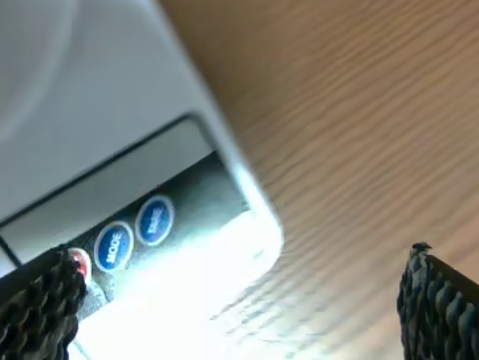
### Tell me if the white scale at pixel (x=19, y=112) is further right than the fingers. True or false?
false

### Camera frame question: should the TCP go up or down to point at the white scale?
up

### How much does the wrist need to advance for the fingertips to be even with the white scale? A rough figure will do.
approximately 4 cm

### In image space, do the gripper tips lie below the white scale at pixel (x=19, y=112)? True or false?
true

